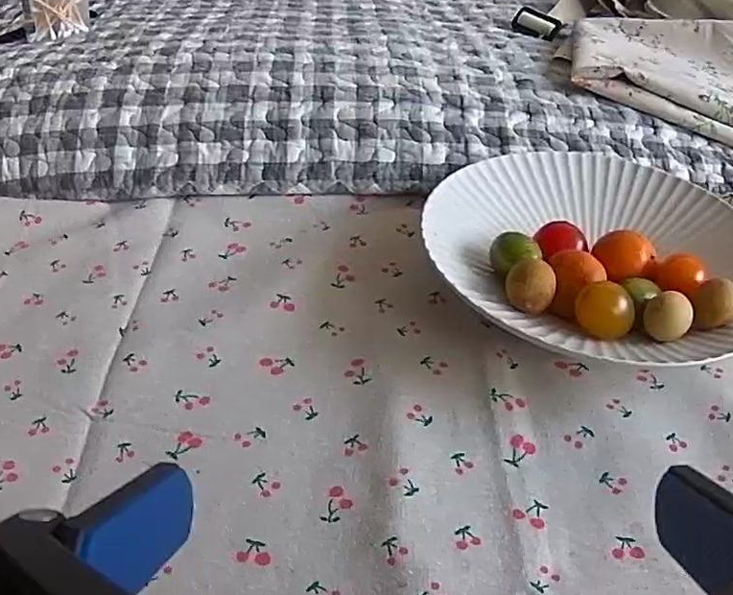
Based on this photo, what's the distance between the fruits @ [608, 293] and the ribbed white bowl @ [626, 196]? roughly 14.2 centimeters
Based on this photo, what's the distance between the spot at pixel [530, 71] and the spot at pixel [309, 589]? roughly 45.1 centimeters
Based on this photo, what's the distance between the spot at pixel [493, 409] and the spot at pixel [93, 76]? roughly 39.5 centimeters
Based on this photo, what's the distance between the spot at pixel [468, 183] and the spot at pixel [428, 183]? roughly 4.8 centimeters
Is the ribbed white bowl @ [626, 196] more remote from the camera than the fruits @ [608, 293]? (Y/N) Y
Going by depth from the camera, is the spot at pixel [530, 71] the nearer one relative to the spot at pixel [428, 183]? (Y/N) N
